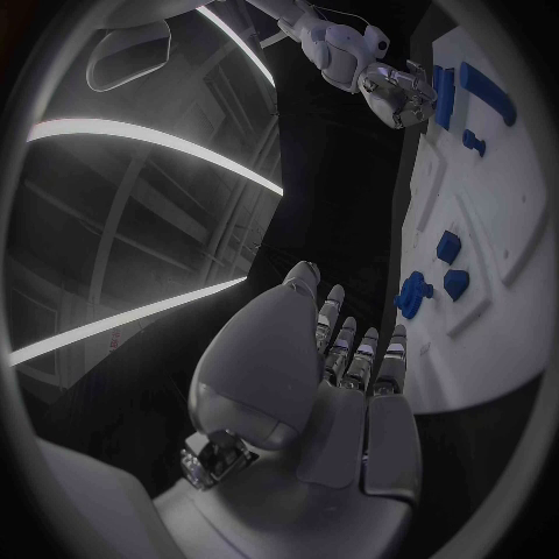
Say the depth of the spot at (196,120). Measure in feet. The spot at (196,120) has a depth from the camera of 5.5 feet.
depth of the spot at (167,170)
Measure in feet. By my estimate, the spot at (167,170) is 5.2 feet from the camera.
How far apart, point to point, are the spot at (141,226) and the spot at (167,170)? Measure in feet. distance from the spot at (141,226) to the spot at (167,170) is roughly 2.2 feet
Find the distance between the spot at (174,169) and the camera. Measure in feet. Relative to the camera, the spot at (174,169) sits at a depth of 5.5 feet.
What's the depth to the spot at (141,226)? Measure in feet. The range from the camera to the spot at (141,226) is 4.9 feet.
